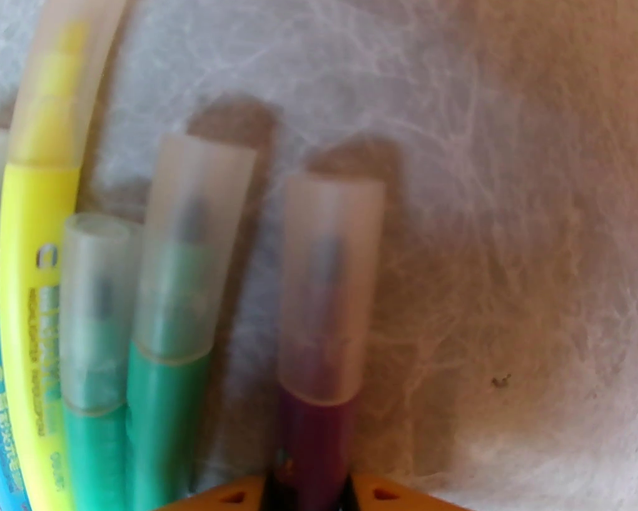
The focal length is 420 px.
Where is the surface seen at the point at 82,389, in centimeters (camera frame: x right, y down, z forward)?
(-4.4, 2.5, 6.7)

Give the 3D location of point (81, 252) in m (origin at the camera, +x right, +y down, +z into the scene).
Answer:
(-0.039, -0.001, 0.061)

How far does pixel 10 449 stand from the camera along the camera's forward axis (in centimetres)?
7.3

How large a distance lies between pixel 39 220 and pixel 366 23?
6.5cm

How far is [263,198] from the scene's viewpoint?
0.233ft

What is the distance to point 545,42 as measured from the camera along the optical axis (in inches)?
2.50

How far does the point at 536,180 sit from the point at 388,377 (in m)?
0.048

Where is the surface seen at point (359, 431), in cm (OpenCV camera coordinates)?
(0.9, 3.7, 8.4)

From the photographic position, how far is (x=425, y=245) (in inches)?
2.90

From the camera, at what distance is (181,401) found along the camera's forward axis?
6.8 cm

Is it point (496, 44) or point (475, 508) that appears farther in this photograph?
point (475, 508)

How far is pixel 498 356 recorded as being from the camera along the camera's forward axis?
0.263 feet

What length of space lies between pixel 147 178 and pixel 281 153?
0.024 m

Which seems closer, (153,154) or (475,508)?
(153,154)

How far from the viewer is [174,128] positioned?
0.220 ft

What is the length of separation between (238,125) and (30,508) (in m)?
0.118

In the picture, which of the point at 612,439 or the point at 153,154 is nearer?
the point at 153,154

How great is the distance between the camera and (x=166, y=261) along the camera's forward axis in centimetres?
6.3

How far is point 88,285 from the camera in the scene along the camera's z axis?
0.206 ft

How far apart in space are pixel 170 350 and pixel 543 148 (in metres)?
0.076

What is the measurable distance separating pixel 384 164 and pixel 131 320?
0.051 meters
